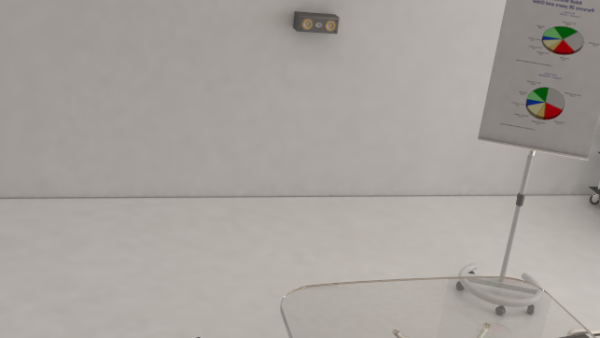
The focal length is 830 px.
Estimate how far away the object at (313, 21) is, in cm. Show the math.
Edges: (293, 21), (338, 24)
True size ≈ 31.6 cm
Size in pixels = √((338 − 293)² + (24 − 21)²) = 45 px
Depth = focal length × true size ÷ size in pixels = 830 × 31.6 ÷ 45 = 582.8 cm
